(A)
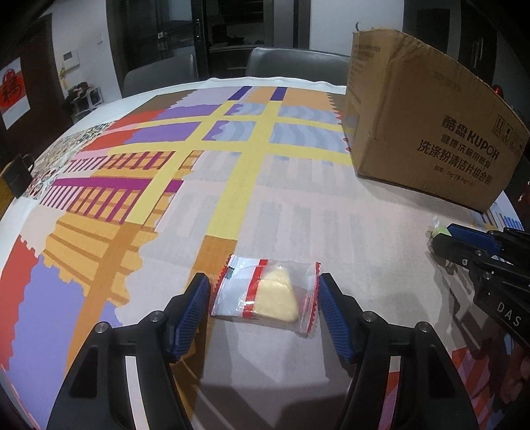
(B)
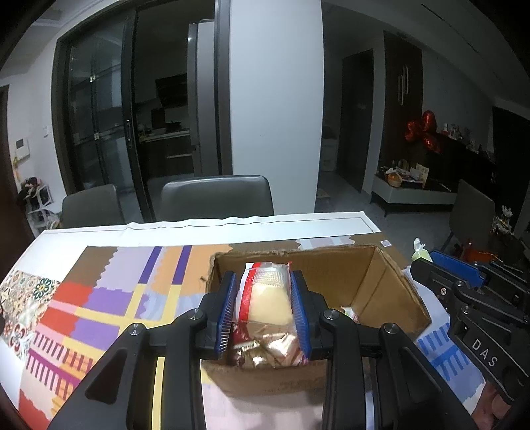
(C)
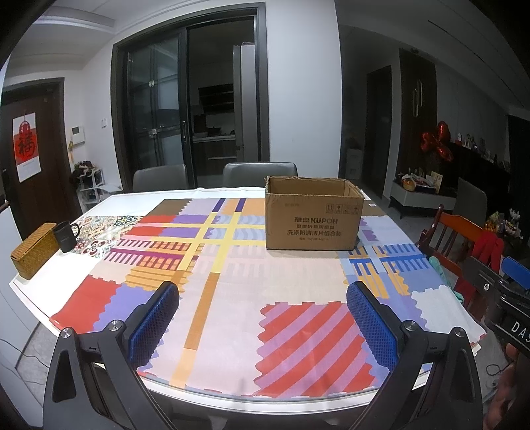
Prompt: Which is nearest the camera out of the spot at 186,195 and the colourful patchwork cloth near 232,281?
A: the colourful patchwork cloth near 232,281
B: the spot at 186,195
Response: A

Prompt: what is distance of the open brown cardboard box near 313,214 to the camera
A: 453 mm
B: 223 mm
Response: A

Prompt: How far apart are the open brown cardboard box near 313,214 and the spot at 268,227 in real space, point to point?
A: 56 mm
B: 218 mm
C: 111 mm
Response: C

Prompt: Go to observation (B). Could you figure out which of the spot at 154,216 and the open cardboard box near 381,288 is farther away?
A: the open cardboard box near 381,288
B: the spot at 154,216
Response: B

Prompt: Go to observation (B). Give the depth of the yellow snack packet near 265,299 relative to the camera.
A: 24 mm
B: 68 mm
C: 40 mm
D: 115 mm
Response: D

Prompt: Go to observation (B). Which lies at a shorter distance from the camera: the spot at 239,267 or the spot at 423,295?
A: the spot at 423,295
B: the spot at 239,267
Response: B

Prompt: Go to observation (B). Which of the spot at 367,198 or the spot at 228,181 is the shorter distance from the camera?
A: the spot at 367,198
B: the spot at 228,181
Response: B

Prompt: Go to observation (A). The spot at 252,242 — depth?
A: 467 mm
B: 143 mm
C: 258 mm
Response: B

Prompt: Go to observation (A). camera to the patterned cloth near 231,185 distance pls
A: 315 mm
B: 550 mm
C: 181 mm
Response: C

